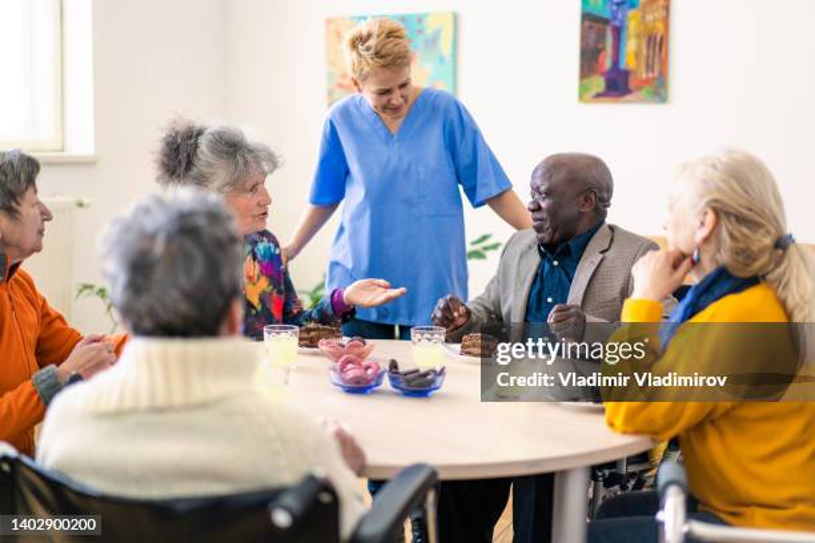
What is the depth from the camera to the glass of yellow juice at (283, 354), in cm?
242.2
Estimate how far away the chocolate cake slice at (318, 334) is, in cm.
265.8
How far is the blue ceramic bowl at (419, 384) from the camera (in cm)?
218.6
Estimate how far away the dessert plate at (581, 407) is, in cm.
212.5
